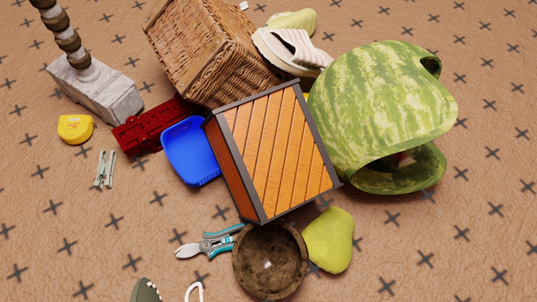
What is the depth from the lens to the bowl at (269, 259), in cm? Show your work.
Opposite edges: (274, 220), (273, 299)
Real span across the line of sight ≈ 12.6 cm
Span in pixels = √((274 - 273)² + (299 - 220)²) = 79 px
Focal length ≈ 380 px
Depth = focal length · real span / span in pixels = 380 · 12.6 / 79 = 60.6 cm
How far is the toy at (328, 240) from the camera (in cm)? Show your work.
Opposite edges: (332, 206), (332, 273)
Real span across the line of sight ≈ 11.1 cm
Span in pixels = 273 - 206 = 67 px
Depth = focal length · real span / span in pixels = 380 · 11.1 / 67 = 63.0 cm
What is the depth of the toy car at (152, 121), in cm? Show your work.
Opposite edges: (121, 148), (202, 107)
Real span across the line of sight ≈ 17.3 cm
Span in pixels = √((202 - 121)² + (148 - 107)²) = 91 px
Depth = focal length · real span / span in pixels = 380 · 17.3 / 91 = 72.2 cm
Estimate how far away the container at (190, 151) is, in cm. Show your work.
Opposite edges: (179, 121), (203, 184)
Real span across the line of sight ≈ 12.2 cm
Span in pixels = √((203 - 179)² + (184 - 121)²) = 67 px
Depth = focal length · real span / span in pixels = 380 · 12.2 / 67 = 69.2 cm
